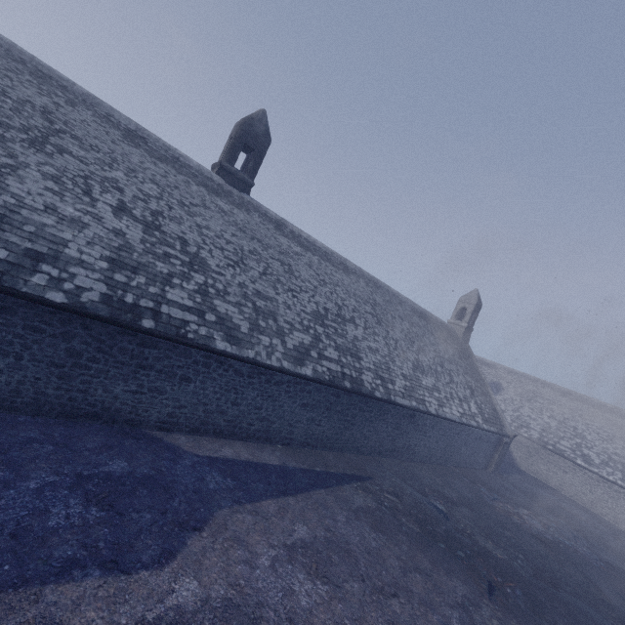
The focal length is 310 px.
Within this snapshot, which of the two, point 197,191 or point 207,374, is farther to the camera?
point 197,191

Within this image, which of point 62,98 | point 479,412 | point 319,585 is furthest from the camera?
point 479,412

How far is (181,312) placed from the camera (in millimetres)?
9320

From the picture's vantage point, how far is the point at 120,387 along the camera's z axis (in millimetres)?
8469

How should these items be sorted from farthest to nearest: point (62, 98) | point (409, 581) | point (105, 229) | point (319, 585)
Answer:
point (62, 98)
point (105, 229)
point (409, 581)
point (319, 585)

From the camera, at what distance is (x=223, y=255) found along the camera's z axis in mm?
12078

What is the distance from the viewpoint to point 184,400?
374 inches

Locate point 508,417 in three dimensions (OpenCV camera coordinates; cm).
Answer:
(1997, 1071, 3188)

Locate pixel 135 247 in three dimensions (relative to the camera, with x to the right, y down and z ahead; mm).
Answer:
(-5326, -1951, 9391)

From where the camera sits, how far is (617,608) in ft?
36.5

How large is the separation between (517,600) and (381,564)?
4.67 m

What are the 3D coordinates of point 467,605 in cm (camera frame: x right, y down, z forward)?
(389, 737, 784)

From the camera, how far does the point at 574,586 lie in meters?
11.3

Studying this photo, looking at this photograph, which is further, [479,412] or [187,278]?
[479,412]

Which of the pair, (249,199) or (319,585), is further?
(249,199)

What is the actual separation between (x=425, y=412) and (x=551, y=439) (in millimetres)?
21127

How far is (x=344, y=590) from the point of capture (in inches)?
261

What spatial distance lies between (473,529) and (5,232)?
17568mm

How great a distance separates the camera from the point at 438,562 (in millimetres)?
9078

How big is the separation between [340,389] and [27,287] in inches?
397

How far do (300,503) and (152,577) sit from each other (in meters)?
4.52

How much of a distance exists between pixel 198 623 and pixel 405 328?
17.8m

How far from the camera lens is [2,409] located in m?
7.24
